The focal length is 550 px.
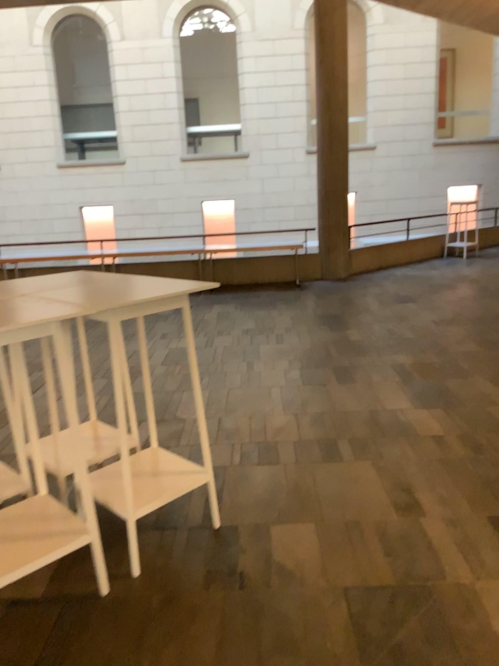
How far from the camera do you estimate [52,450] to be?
2879mm

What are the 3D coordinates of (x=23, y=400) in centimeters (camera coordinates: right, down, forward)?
(-103, 34, 252)

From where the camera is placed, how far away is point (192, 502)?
283 cm

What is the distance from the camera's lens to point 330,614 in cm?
207

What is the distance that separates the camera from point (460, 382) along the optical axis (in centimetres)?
447

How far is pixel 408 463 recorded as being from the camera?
126 inches

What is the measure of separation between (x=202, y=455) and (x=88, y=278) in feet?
3.15

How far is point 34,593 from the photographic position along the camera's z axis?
2.27 meters

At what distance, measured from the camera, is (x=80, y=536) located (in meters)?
2.15

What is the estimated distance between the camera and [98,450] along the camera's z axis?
2.93m

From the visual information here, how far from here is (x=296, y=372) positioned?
4941mm

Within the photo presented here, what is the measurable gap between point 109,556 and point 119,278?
4.13 ft

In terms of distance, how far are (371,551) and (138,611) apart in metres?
1.02

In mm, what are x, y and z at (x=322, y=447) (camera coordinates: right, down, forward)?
(465, 766, 3467)

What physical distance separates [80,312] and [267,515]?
4.50 ft

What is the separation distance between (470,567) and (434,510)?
429 millimetres

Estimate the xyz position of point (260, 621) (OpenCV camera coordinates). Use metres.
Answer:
(0.04, 1.10, 2.06)

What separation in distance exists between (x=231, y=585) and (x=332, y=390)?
239cm
